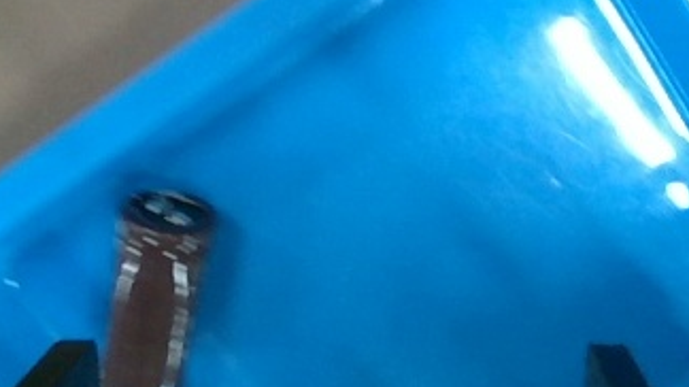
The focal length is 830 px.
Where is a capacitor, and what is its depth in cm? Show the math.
Position in the image: (158, 292)
Opposite edges: (114, 295), (194, 305)
Size in the image = √((194 - 114)² + (305 - 295)²) = 81 px
True size ≈ 2.4 cm
Distance from the camera = focal length × true size / size in the image = 830 × 2.4 / 81 = 24.6 cm
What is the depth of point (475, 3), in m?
0.249
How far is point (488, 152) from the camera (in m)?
0.260
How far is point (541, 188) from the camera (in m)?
0.263
